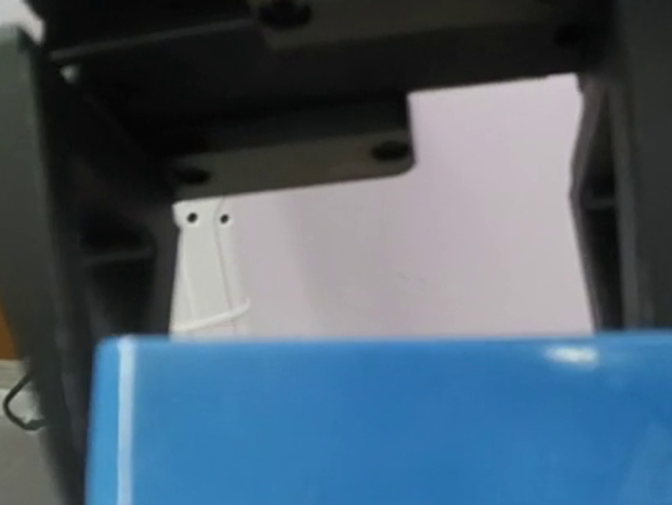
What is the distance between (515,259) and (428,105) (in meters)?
0.15

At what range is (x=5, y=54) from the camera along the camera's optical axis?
11.1 cm

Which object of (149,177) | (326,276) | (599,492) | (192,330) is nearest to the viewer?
(599,492)

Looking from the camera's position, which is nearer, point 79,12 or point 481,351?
point 481,351

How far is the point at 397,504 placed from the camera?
2.71 inches

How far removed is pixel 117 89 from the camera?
0.462ft

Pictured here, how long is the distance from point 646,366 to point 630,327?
43mm

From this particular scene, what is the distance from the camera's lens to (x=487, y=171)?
0.64 meters

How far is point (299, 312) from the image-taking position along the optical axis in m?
0.73

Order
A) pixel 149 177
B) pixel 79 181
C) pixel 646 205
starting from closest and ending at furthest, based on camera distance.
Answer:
1. pixel 646 205
2. pixel 79 181
3. pixel 149 177

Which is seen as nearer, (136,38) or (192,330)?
(136,38)

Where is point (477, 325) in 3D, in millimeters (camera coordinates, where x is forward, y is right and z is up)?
(702, 120, -62)

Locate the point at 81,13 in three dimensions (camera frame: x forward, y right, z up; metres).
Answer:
(0.131, -0.041, 0.039)

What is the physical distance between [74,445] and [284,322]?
24.81 inches

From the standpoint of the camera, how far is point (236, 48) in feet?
0.44

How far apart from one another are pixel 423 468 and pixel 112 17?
0.09 m

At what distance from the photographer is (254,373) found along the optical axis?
7.3cm

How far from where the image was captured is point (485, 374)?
0.07 metres

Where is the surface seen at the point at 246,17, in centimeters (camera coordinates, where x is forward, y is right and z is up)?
(12.8, -1.4, 3.6)

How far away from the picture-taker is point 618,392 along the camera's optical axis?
7.0cm

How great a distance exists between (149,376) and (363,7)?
0.07m

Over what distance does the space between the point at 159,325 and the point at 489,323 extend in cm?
57.2

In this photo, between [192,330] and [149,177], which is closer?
[149,177]
